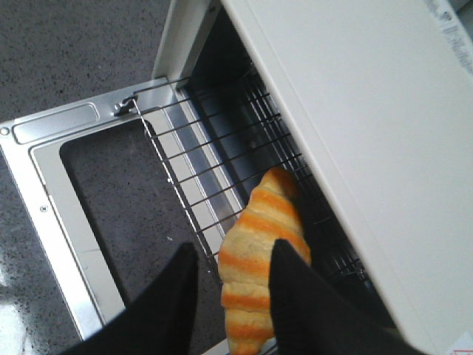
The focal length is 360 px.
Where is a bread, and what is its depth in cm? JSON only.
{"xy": [270, 217], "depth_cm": 28.2}
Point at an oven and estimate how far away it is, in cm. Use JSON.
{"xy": [347, 94], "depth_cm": 23.0}
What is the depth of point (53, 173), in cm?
30.9
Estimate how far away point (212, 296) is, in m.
0.36
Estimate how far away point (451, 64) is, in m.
0.28
